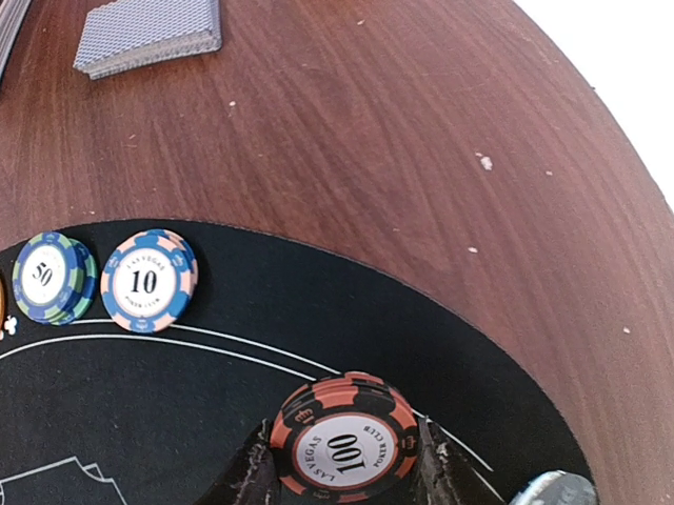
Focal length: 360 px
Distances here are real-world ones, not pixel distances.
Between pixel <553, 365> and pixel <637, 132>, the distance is 9.6 in.
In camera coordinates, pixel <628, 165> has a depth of 8.4 in.
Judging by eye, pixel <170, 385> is 4.9 in from the camera.
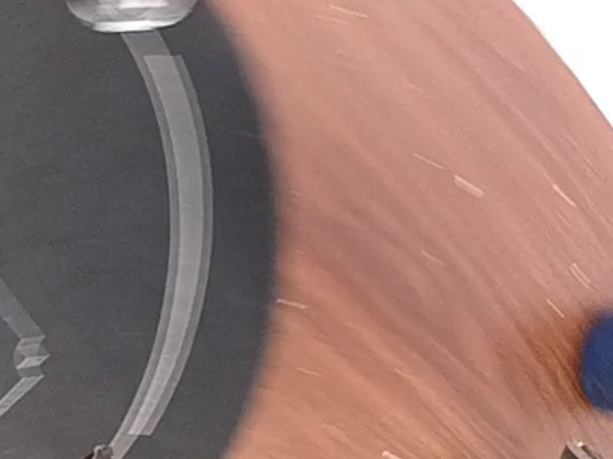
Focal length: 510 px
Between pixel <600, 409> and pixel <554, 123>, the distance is 8.4 in.
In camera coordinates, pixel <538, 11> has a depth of 14.1 in.
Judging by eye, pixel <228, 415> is 9.8 in from the camera.
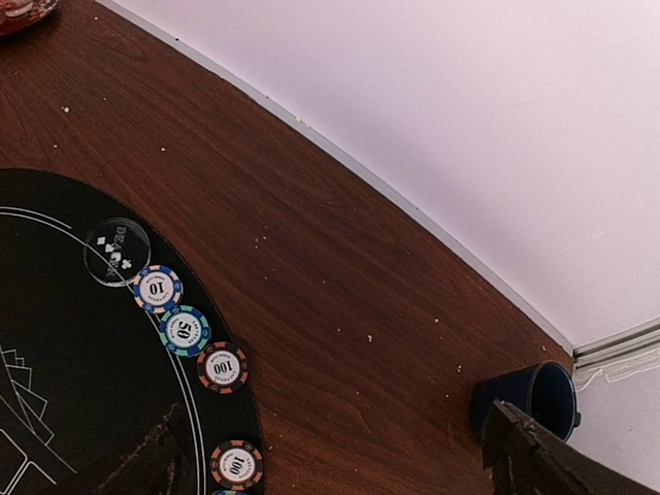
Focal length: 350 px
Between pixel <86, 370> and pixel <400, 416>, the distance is 10.8 in.
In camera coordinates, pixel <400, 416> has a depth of 11.7 in.
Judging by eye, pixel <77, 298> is 9.0 in from the camera.
